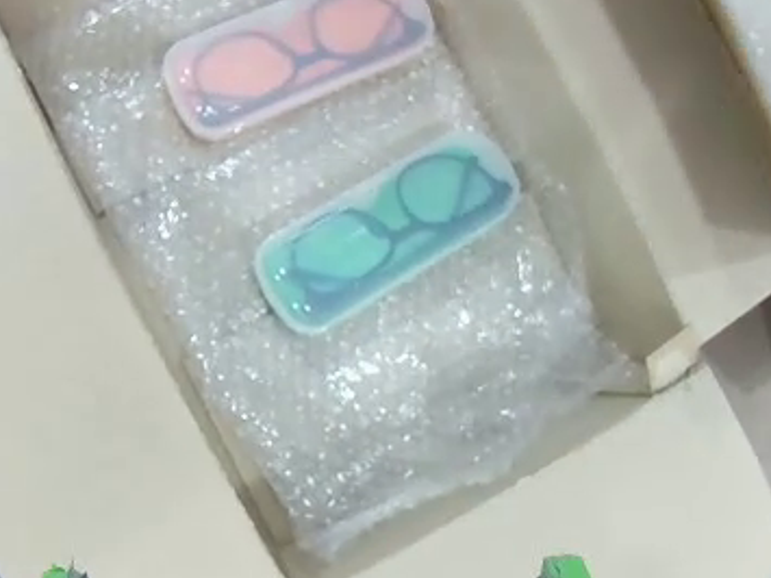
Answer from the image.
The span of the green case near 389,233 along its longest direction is 16.0 cm.
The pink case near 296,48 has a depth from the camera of 43.4 cm.
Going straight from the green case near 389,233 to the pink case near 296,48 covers 12.3 cm.
